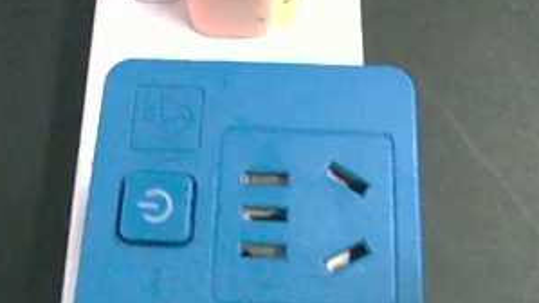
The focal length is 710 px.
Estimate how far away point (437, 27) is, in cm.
23.4
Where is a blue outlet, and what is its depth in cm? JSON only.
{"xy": [251, 246], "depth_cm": 12.3}
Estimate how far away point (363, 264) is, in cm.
11.9
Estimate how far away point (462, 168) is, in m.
0.215
